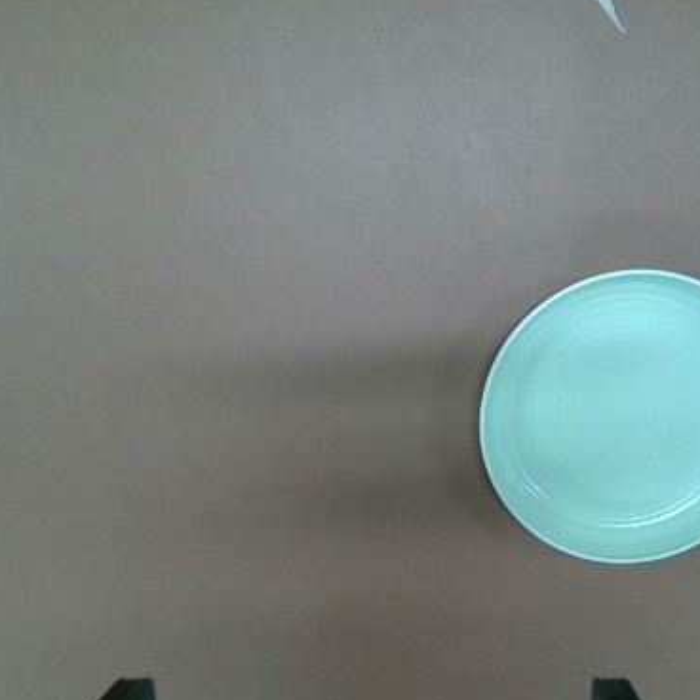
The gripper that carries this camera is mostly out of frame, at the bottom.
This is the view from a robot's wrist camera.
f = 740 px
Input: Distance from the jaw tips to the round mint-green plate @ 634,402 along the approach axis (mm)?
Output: around 335 millimeters
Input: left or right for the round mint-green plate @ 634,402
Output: right
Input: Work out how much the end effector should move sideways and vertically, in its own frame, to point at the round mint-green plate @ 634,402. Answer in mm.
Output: 152 millimeters right, 42 millimeters up
